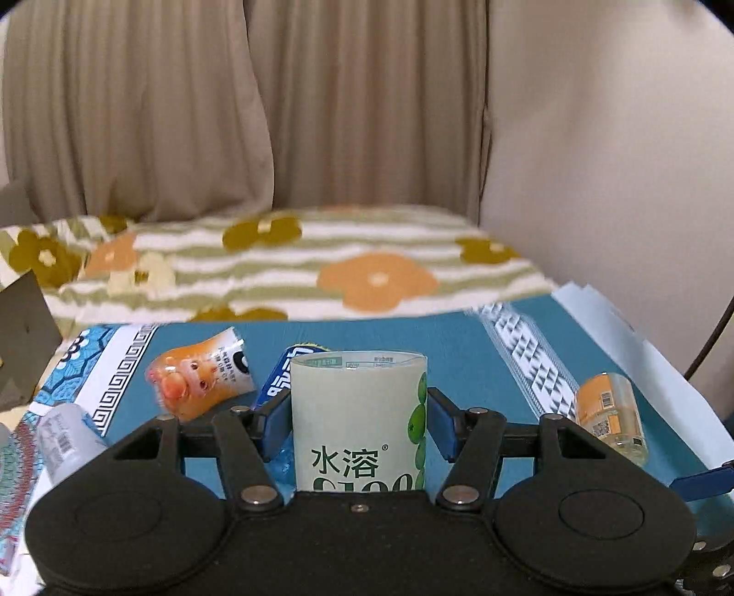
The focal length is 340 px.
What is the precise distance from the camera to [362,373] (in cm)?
11.7

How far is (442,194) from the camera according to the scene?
4.686 ft

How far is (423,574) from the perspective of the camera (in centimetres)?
4.2

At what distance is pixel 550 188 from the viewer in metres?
0.914

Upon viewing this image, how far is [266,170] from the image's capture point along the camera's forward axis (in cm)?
112.4

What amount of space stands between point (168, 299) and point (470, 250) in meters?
0.858

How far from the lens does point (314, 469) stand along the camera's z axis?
0.387 feet

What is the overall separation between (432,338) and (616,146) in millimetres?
786

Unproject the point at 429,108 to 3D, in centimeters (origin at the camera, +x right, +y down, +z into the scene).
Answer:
(28.6, -87.2, 120.4)

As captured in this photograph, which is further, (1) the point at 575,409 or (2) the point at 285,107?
(2) the point at 285,107

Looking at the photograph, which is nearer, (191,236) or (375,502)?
(375,502)

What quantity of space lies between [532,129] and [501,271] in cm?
57.6

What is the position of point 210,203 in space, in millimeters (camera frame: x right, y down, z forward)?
(-612, -472, 1250)

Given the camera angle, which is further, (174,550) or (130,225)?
(130,225)

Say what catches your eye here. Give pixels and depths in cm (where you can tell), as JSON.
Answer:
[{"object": "orange pig-print cup", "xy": [202, 378], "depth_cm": 24.0}, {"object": "white cup", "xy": [69, 443]}, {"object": "flowered blanket", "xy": [321, 271], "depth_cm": 86.1}, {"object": "pale green label", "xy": [360, 422], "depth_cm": 11.5}]

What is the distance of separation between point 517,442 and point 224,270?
902mm

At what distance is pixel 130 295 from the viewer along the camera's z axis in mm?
770

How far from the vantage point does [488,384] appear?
30.6cm
